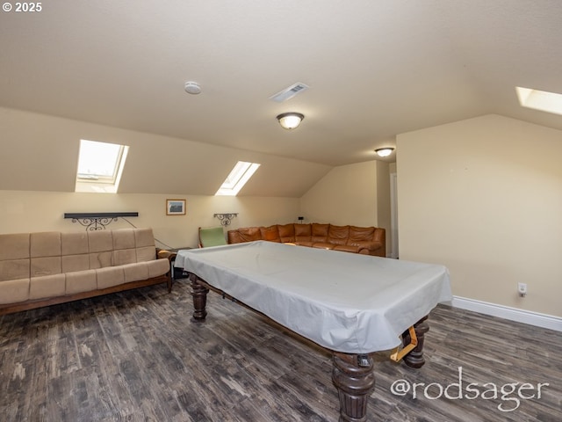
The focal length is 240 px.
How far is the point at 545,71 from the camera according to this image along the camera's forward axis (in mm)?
1577

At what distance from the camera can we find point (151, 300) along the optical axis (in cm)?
368

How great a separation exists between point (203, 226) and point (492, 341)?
5041mm

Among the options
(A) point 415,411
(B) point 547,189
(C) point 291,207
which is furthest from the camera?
(C) point 291,207

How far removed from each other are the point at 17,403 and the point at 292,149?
4450mm

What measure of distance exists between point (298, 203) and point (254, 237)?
7.32ft

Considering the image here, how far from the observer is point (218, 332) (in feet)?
8.73

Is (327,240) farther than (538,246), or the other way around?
(327,240)

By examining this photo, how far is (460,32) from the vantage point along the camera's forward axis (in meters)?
1.44

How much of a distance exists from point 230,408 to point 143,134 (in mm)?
3608

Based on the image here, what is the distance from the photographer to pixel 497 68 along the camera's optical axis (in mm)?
1748

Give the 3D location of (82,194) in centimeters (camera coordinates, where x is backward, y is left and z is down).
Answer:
(-407, 333, -27)

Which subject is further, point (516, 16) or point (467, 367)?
point (467, 367)

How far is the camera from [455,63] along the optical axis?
185cm

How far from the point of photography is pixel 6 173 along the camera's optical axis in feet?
10.7

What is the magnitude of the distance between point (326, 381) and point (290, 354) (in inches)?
17.6

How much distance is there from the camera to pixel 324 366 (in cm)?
209

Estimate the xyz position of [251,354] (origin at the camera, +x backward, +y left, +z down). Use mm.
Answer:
(-2250, 274, 1336)

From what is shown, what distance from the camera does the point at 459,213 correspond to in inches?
128

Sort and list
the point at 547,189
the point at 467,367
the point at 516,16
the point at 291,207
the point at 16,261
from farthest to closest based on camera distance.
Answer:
1. the point at 291,207
2. the point at 16,261
3. the point at 547,189
4. the point at 467,367
5. the point at 516,16

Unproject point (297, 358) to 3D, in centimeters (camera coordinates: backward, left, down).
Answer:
(-219, -15, 133)

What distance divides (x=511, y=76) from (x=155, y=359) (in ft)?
12.2

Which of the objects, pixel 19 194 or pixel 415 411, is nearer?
pixel 415 411
